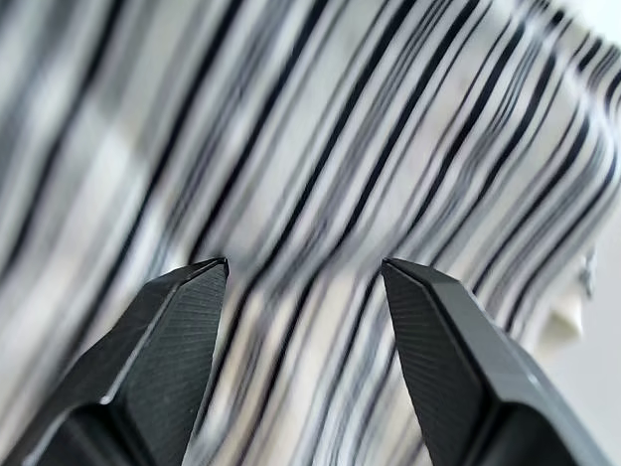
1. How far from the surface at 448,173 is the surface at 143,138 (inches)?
That's roughly 4in.
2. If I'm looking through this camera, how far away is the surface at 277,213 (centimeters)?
Estimated at 11cm.
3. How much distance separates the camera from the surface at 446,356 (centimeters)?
Somewhere near 6cm.
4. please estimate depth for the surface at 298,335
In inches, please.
It's 5in away.
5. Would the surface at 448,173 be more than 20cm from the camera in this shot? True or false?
False.
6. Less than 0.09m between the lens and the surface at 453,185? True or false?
False.
